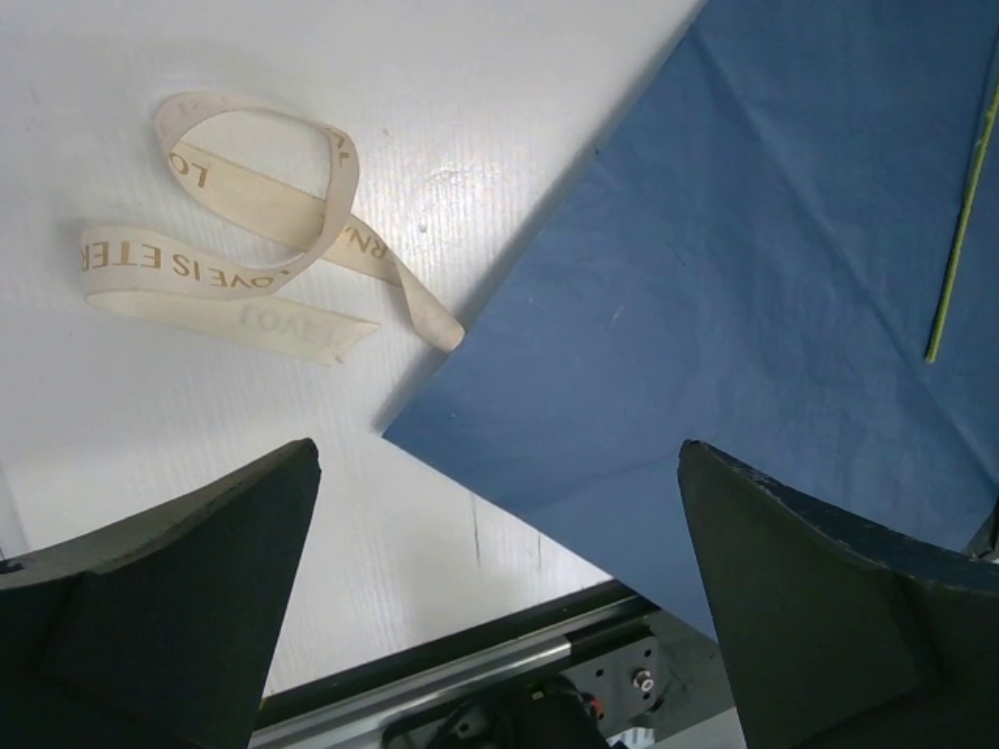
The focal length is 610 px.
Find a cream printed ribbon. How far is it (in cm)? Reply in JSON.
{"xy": [144, 273], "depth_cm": 22.0}
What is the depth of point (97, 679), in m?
0.070
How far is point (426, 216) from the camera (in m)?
0.292
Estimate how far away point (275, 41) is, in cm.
24.7
